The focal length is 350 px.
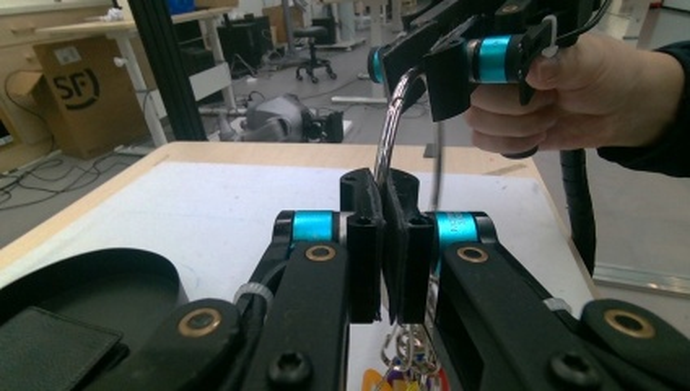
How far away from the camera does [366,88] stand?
9.527 ft

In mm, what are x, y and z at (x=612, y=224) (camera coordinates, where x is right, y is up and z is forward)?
(982, -106, 1286)

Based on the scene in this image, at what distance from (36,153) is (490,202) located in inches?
109.07

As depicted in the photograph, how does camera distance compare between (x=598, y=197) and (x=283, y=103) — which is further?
(x=283, y=103)

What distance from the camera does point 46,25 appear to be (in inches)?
87.60

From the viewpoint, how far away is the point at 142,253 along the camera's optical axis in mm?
288

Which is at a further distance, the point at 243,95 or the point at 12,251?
the point at 243,95

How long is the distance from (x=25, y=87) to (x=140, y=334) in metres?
2.426

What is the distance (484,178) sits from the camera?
406mm

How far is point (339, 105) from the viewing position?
2653 mm

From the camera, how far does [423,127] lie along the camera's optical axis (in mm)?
2186

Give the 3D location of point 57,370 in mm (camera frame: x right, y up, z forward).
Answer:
(-175, -107, 214)

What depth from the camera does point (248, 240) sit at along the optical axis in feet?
1.115

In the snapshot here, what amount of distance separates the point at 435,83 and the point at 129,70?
2.163m

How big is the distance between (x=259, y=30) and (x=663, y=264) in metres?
4.114

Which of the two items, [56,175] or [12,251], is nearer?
[12,251]

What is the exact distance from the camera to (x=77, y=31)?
5.711ft
